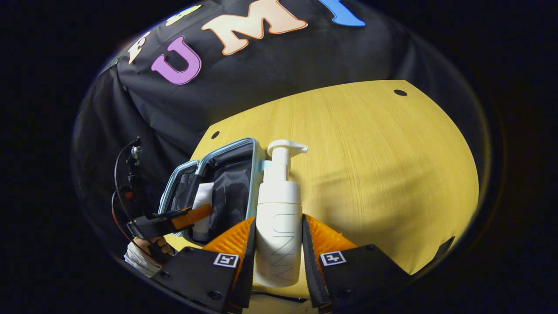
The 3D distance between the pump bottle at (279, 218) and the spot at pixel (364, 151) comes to 11.4 inches.
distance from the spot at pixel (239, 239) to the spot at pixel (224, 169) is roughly 15.0 inches
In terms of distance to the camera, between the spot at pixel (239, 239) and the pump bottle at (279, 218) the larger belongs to the pump bottle at (279, 218).
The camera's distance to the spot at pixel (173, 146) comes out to 31.2 inches.
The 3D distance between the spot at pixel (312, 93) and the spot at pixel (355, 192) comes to 20.1 inches.
